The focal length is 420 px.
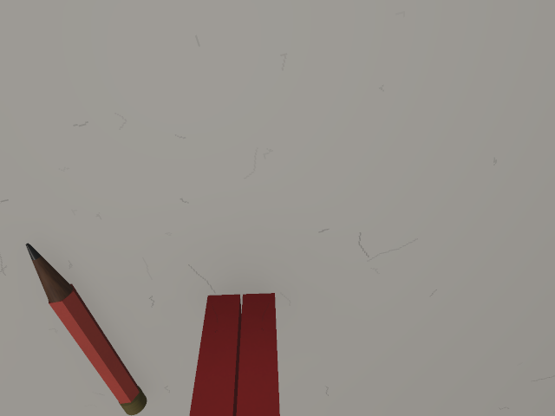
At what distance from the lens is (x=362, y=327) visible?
0.509ft

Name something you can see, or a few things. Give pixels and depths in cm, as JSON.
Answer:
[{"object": "pencil", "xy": [88, 335], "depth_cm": 14.4}]

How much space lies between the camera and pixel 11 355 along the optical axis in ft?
0.530

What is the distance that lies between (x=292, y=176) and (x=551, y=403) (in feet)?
0.533

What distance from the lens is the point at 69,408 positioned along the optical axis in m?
0.181

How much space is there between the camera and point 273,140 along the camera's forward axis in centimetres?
11.4

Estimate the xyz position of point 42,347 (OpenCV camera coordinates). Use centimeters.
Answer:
(-8.9, 5.3, 15.9)

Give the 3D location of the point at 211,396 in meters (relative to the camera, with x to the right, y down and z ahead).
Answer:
(-0.017, 0.048, 0.107)

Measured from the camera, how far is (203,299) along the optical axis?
0.146 meters

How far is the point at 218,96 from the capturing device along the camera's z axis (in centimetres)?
10.7

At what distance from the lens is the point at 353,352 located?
163mm

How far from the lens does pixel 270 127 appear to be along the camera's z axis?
0.112 m
